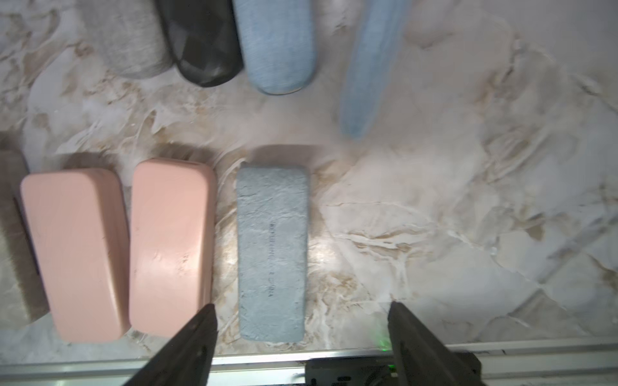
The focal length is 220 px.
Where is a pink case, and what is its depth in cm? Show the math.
Position in the image: (174, 187)
Endpoints: (166, 336), (176, 160)
Span in pixels = √((176 - 166)² + (336 - 160)²) = 176 px
Real span ≈ 16.3 cm
Depth = focal length · real span / span in pixels = 220 · 16.3 / 176 = 20.4 cm
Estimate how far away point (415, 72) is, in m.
0.20
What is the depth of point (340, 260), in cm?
23.5
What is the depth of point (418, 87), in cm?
20.7
